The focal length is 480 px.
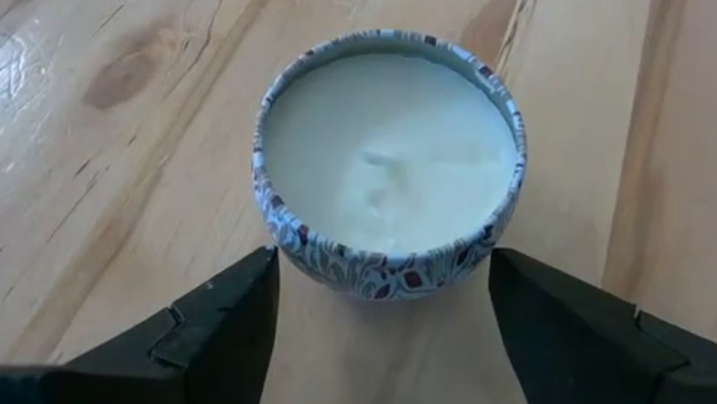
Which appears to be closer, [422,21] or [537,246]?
[537,246]

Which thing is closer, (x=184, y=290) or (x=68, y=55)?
(x=184, y=290)

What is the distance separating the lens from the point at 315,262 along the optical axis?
100 millimetres

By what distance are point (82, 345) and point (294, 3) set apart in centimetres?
12.9

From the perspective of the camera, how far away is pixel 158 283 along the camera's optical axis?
0.415 ft

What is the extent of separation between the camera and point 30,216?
0.436 ft

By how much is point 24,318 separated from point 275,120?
0.085 meters

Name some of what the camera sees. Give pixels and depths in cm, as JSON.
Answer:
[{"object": "tealight cup", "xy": [391, 157], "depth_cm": 11.2}]

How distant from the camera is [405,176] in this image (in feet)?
0.360

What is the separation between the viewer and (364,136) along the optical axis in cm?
11.4

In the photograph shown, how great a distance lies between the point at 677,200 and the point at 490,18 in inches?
3.34

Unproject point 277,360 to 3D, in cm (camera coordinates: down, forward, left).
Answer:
(3.9, 12.0, 2.0)

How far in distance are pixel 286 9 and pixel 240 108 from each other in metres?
0.045

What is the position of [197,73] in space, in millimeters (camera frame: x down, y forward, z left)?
(-43, 156, 54)

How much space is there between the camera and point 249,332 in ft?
0.272

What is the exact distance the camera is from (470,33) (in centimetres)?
16.8

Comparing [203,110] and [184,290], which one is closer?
[184,290]

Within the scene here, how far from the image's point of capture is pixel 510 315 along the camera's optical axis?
0.310 ft
